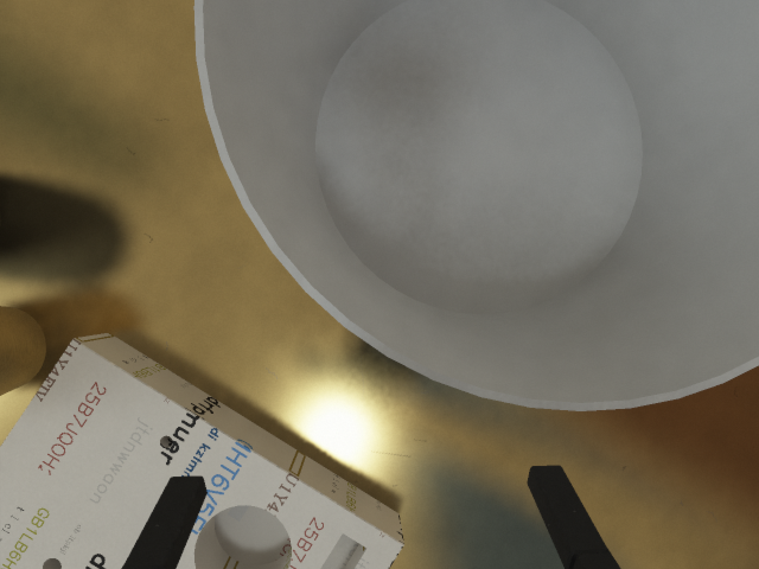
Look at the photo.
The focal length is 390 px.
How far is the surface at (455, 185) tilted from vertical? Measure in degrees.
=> 90 deg
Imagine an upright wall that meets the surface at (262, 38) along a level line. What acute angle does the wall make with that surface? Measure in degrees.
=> 11 deg
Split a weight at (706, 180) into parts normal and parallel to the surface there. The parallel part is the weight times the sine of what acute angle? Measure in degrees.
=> 78 deg
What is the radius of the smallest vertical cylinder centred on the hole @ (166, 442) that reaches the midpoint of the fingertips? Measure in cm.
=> 9.7cm
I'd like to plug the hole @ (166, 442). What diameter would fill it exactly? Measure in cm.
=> 0.6cm
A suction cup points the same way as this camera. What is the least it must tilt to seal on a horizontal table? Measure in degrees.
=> 3 deg
